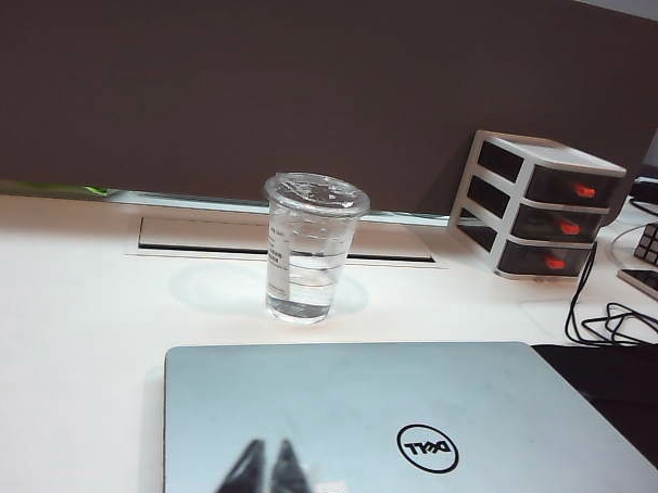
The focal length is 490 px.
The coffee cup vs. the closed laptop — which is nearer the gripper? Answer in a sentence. When the coffee cup and the closed laptop are compared by distance to the fingertips, the closer is the closed laptop.
